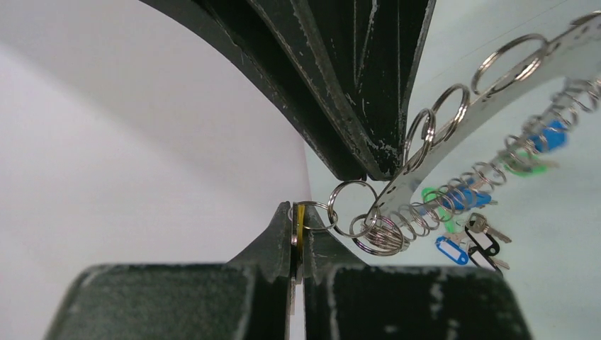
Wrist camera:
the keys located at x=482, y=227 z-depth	376 mm
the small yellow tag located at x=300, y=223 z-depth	112 mm
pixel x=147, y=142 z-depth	588 mm
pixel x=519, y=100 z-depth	332 mm
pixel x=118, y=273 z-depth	34 mm
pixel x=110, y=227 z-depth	540 mm
